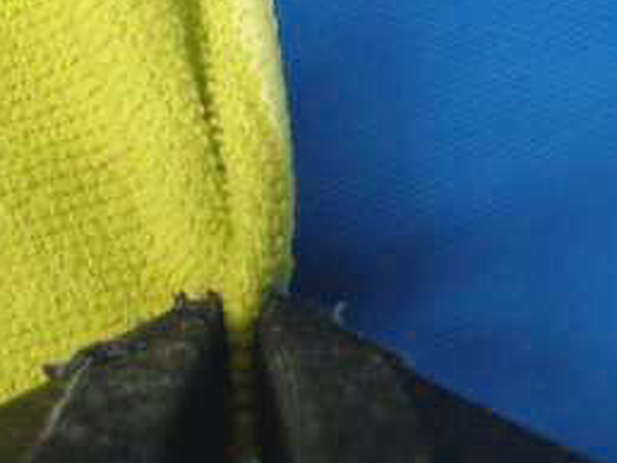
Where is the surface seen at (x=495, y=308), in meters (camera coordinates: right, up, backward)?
(0.021, -0.009, -0.180)

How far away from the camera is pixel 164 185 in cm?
16.9

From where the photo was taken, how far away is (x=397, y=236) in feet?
0.595

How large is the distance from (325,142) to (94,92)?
2.9cm

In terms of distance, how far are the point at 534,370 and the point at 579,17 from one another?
0.141 ft

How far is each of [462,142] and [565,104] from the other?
0.013m

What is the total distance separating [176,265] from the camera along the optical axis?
6.68 inches

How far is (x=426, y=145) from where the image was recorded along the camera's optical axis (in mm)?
184

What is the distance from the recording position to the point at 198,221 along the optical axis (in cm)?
16.8

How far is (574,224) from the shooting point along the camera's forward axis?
0.182 metres

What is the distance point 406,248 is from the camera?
0.181 meters

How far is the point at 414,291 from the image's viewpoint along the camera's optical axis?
0.591ft

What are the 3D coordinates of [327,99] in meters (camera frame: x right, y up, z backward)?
(0.002, 0.016, -0.185)

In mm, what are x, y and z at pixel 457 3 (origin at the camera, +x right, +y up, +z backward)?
(18, 27, -188)

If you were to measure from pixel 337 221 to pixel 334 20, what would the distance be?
2.5cm

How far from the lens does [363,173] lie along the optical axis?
0.183 m

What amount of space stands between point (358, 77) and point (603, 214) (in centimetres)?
3.3
